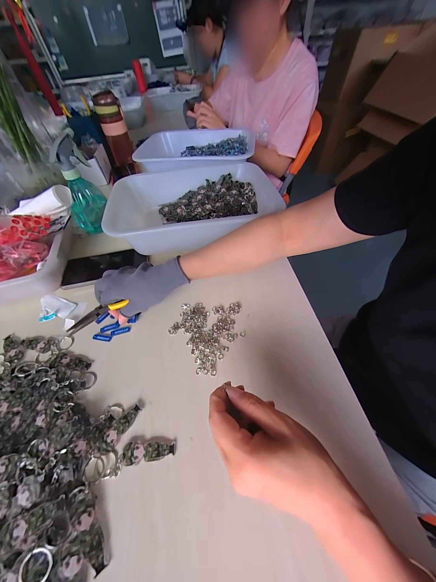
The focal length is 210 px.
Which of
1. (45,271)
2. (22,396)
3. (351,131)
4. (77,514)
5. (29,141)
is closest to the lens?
(77,514)

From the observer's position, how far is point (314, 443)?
164 mm

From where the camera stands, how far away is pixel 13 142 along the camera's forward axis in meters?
0.438

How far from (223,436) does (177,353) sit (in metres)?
0.159

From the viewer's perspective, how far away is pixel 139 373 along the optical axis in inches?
11.61

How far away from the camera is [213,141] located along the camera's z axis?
0.713 metres

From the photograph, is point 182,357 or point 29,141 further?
point 29,141

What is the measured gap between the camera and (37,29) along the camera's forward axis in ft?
4.865

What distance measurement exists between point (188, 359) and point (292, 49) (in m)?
0.988

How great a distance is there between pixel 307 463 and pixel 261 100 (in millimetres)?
1016

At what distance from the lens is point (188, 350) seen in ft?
1.017

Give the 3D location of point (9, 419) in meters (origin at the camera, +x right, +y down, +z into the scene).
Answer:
(-0.259, 0.160, 0.259)

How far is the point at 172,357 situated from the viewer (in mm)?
305

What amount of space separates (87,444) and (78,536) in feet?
0.235

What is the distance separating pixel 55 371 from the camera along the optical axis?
29.3 centimetres

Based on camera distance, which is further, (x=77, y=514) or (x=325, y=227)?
(x=325, y=227)

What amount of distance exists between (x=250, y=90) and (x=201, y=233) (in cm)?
76.9

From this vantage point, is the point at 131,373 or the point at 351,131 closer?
the point at 131,373

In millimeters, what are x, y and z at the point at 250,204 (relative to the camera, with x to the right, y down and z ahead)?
(79, -209, 506)

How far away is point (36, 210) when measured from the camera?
427 millimetres

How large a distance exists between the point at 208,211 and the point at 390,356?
0.408m

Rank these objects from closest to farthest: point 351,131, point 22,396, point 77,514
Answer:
point 77,514
point 22,396
point 351,131

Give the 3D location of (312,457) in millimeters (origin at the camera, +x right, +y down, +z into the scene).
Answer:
(70, 124, 154)
